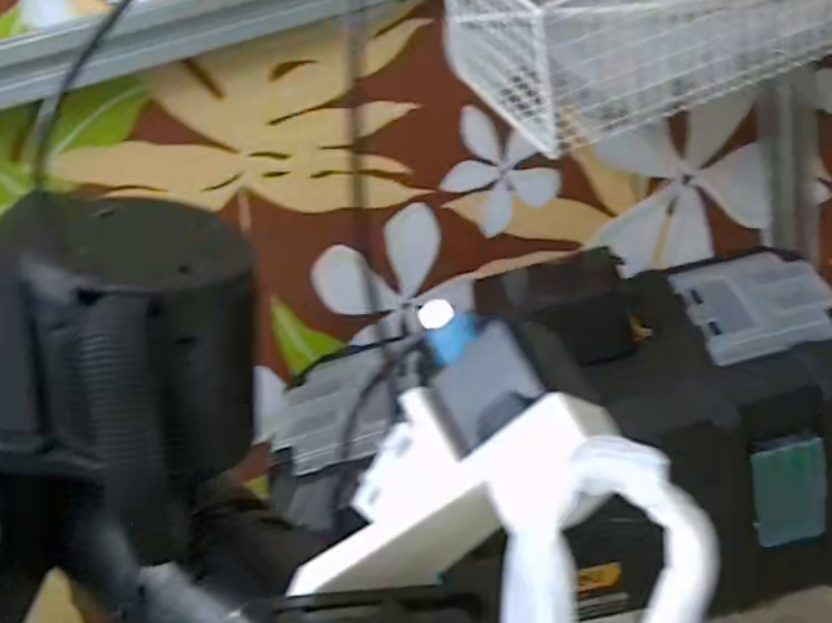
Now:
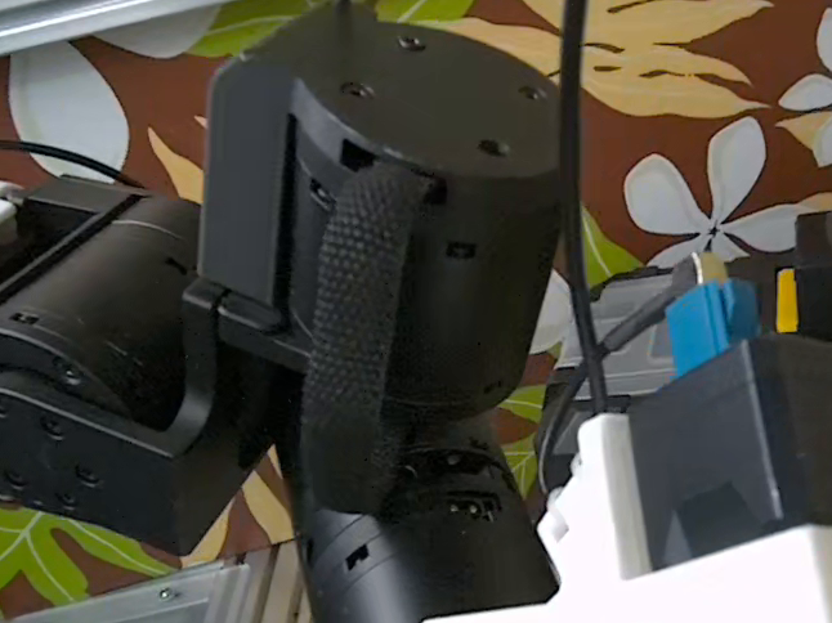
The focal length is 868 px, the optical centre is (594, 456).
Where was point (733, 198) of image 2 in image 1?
[417, 274]
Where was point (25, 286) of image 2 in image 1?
moved
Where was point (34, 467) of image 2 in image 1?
moved
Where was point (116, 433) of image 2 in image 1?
moved
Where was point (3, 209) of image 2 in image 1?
moved
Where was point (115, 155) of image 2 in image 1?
out of view
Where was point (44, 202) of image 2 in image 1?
moved
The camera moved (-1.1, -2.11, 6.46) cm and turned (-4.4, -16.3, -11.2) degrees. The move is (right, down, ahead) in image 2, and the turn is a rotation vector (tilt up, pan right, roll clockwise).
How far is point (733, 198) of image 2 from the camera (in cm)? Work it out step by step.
Same point in image 1: (417, 274)
Lens distortion: small, but non-square pixels can throw off triangulation
Depth by eye ≈ 62.6 cm
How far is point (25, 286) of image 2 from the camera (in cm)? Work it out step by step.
Same point in image 1: it moved, so can't triangulate
Depth by eye ≈ 20.5 cm
